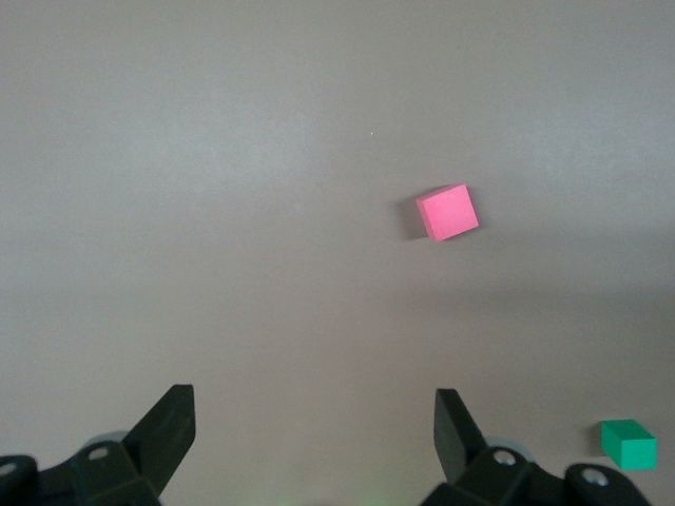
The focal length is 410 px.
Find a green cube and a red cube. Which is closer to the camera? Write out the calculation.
Green cube: pixel (629, 444), depth ≈ 60.0 cm
Red cube: pixel (447, 211), depth ≈ 53.8 cm
Comparison: 53.8 < 60.0
Closer to the camera: red cube
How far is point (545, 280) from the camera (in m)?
0.61
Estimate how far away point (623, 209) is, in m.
0.59
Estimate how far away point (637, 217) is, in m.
0.59
